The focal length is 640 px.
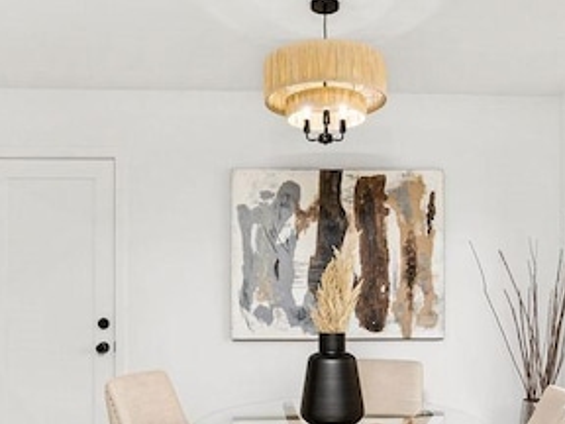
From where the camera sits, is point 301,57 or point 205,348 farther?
point 205,348

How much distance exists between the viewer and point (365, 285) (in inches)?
152

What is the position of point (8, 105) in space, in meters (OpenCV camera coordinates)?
(-1.63, -0.62, 4.08)

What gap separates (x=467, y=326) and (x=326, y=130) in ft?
6.24

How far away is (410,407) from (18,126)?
2.84m

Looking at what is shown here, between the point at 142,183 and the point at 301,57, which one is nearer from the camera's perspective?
the point at 301,57

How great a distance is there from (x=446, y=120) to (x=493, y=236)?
779mm

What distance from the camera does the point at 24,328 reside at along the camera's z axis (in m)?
3.89

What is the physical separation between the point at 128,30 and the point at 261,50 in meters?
0.64

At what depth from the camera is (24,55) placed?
139 inches

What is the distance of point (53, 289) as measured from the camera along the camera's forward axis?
3921 mm

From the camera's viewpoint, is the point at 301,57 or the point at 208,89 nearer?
the point at 301,57

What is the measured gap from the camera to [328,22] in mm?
3002

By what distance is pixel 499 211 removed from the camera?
156 inches

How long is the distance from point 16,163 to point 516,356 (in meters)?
3.28

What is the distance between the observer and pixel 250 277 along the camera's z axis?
3865 millimetres

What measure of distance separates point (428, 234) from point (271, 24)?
1.59 m

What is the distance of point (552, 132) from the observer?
13.3 feet

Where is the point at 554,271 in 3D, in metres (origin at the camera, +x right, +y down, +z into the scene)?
(1.70, 0.38, 3.88)

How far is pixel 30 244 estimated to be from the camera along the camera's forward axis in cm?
395

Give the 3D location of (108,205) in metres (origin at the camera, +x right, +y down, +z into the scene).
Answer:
(-1.04, -0.02, 3.98)
